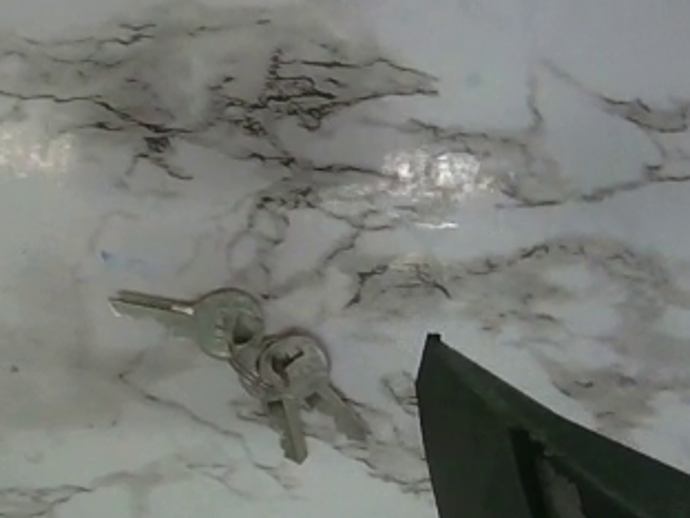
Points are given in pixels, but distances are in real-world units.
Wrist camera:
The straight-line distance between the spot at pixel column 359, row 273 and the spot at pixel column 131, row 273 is six centimetres.
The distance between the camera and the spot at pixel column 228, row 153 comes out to twenty-one centimetres.
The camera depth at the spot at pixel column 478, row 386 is twelve centimetres.
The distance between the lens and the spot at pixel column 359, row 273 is twenty-three centimetres.
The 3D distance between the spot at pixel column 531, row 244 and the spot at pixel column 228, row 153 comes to eight centimetres.
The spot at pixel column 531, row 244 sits twenty-three centimetres from the camera.
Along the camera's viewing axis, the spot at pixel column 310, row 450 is twenty-five centimetres out.
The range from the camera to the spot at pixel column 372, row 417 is twenty-four centimetres.
